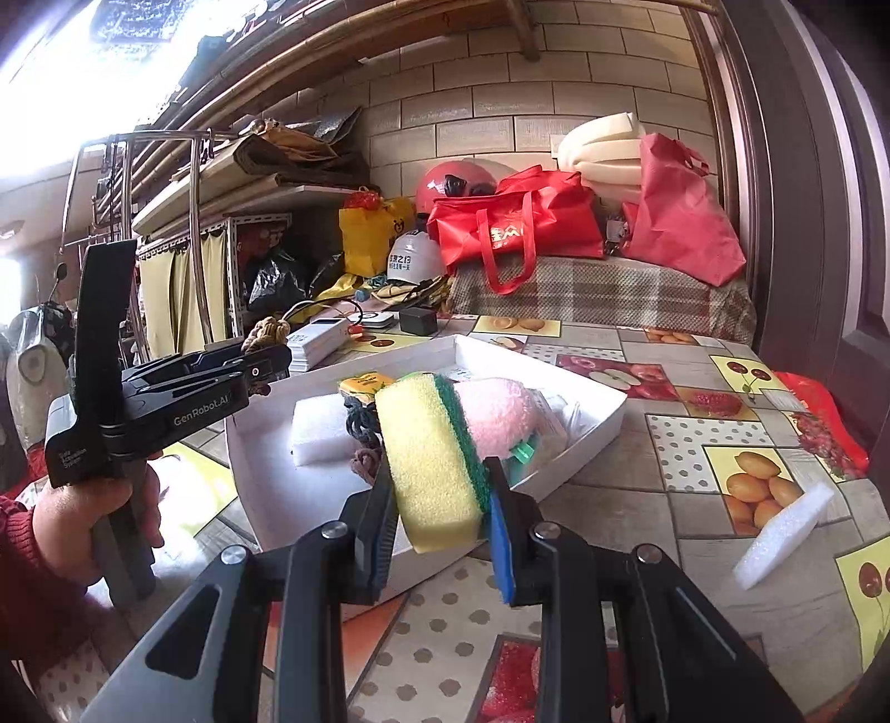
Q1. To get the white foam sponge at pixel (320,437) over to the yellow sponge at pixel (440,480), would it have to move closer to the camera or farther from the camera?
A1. closer

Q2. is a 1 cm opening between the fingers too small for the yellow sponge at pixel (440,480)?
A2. yes

